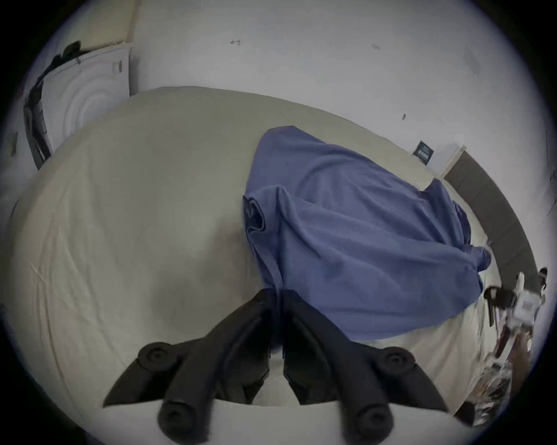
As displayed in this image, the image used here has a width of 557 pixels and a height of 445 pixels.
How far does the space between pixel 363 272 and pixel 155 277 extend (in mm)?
209

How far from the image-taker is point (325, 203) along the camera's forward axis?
215 mm

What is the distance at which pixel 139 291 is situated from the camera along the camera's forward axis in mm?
104

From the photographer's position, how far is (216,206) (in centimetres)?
17.4

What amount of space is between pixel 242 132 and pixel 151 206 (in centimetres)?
22.7

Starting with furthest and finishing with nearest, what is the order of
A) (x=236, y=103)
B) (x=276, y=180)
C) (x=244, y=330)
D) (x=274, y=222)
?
1. (x=236, y=103)
2. (x=276, y=180)
3. (x=274, y=222)
4. (x=244, y=330)

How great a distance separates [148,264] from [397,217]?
33.5 cm

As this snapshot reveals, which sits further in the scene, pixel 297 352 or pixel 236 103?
pixel 236 103

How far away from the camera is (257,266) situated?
146 mm

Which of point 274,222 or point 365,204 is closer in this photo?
point 274,222

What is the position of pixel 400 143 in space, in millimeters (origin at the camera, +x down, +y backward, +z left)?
(-510, -781, -771)

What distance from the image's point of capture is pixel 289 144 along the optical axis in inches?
11.02

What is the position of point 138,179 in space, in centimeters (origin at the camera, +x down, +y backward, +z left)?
(-6.1, -16.8, 19.3)

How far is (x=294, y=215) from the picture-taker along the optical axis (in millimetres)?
179

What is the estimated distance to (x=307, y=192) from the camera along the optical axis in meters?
0.221

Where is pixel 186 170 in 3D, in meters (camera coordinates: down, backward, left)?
(-0.073, -0.196, 0.127)

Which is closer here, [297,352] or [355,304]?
[297,352]

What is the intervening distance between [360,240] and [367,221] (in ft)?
0.156

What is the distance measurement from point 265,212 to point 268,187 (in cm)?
4.0

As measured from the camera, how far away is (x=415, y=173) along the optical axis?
0.490 meters

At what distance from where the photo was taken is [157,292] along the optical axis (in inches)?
4.29

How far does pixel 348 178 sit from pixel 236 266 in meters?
0.221

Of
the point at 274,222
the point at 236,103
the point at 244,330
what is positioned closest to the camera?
the point at 244,330
